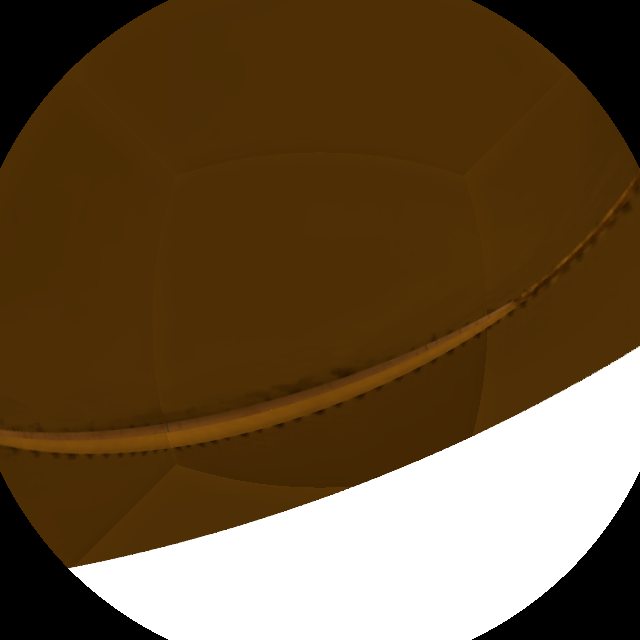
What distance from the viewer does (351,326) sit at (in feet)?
0.795

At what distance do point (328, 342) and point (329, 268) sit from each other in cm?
15.3

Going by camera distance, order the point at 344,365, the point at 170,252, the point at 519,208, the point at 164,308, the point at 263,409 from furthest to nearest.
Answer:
1. the point at 263,409
2. the point at 344,365
3. the point at 519,208
4. the point at 164,308
5. the point at 170,252

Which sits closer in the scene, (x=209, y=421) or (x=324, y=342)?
(x=324, y=342)

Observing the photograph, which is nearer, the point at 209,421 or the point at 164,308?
the point at 164,308

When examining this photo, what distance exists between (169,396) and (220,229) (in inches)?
11.55

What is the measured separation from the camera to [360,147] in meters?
0.060

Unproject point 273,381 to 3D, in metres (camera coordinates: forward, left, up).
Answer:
(0.371, 0.085, -0.112)

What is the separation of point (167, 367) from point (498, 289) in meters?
0.749

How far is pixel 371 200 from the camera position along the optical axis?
87mm

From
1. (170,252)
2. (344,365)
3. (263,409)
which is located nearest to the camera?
(170,252)

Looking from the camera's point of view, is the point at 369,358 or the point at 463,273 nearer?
the point at 463,273

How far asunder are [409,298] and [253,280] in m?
0.184

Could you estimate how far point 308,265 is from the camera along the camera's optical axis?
0.382ft

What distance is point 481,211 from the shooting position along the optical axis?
0.379 ft

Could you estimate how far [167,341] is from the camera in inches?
4.98

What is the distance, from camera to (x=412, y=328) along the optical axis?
40.3 cm

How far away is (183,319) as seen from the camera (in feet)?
0.373

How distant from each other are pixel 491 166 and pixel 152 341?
0.824 ft

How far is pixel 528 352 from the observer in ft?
0.074

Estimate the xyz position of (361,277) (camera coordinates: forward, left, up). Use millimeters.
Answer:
(150, -30, 31)

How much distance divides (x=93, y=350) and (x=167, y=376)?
9.7 cm

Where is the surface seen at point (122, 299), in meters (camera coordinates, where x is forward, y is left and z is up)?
(0.076, 0.101, 0.010)
